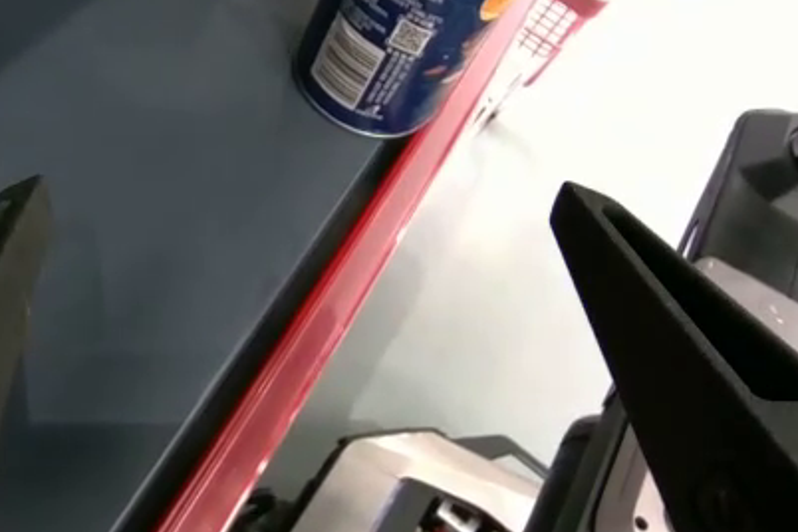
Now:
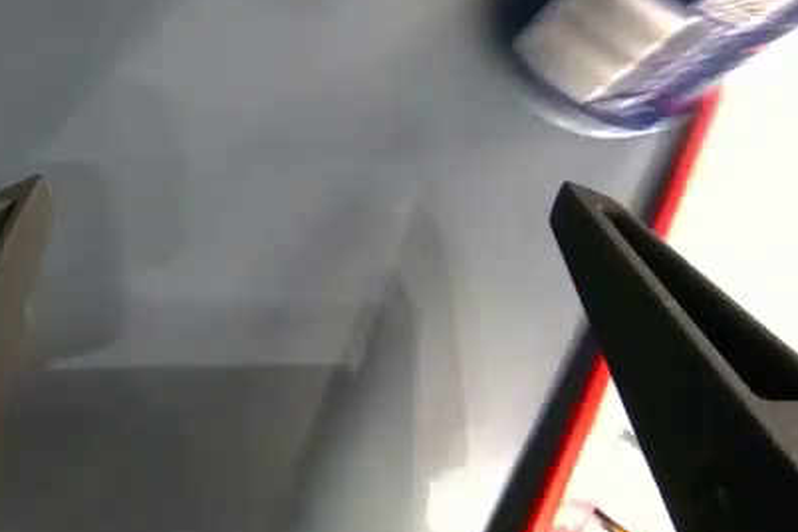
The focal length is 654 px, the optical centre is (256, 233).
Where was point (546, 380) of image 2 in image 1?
[321, 220]
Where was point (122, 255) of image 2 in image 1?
[50, 136]
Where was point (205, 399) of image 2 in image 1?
[99, 217]
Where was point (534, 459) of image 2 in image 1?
[312, 266]
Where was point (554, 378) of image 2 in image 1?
[327, 220]
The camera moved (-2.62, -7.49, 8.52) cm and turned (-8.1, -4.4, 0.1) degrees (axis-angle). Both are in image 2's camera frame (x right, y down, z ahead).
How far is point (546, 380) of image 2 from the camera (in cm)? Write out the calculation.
Match in image 1: (321, 220)
Lens distortion: small
Without the rotation = (321, 220) rotated by (8.1, 4.4, -0.1) degrees = (373, 126)
Disparity in y = 126 - 380 = -254 px
Pixels from centre = 126 - 233 = -107 px
Depth = (focal length × move down - pixels from centre × move ahead) / disparity = (654 × (-7.49) - (-107) × 8.52) / (-254) = (-4898.46 - (-911.64)) / (-254) = -3986.82 / (-254) = 15.7 cm
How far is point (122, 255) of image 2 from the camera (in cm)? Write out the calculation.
Match in image 1: (50, 136)
Lens distortion: small
Without the rotation = (50, 136) rotated by (8.1, 4.4, -0.1) degrees = (98, 42)
Disparity in y = 42 - 255 = -213 px
Pixels from centre = 42 - 233 = -191 px
Depth = (focal length × move down - pixels from centre × move ahead) / disparity = (654 × (-7.49) - (-191) × 8.52) / (-213) = (-4898.46 - (-1627.32)) / (-213) = -3271.14 / (-213) = 15.4 cm
